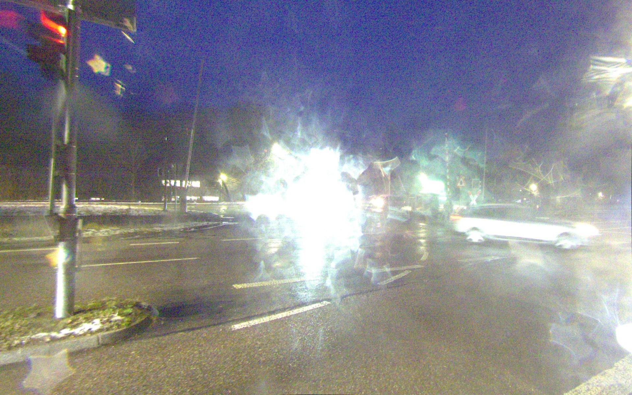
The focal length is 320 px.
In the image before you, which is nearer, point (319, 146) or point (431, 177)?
point (431, 177)

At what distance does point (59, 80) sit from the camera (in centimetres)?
345

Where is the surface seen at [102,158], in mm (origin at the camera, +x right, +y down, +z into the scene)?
(-27742, -5106, 41657)

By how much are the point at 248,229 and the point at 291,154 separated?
4446cm

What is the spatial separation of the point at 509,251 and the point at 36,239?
41.9 feet

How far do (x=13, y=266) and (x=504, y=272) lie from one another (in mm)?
13903

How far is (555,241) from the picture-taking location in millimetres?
10883

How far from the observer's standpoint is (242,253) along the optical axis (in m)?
8.90

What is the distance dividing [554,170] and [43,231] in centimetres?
4343

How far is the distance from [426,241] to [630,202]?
10684mm

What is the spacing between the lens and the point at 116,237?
1173cm

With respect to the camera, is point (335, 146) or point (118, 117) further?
point (335, 146)

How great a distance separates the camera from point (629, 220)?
14.9m

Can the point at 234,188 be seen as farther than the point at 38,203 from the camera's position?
Yes

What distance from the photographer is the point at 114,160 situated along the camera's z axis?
43.7 meters

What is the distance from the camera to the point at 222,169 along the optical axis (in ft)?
174

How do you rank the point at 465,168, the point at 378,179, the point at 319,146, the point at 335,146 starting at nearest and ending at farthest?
1. the point at 465,168
2. the point at 319,146
3. the point at 335,146
4. the point at 378,179

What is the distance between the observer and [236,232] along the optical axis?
44.2 feet

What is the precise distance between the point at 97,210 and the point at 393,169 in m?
53.6

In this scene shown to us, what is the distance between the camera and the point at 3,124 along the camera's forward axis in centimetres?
3455

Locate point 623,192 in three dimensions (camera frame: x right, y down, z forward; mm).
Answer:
(14161, -353, 15055)

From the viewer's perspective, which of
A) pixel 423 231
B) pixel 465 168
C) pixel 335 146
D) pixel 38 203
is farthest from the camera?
pixel 335 146

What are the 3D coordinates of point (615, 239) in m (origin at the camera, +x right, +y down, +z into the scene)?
(12.06, 1.55, 13.16)
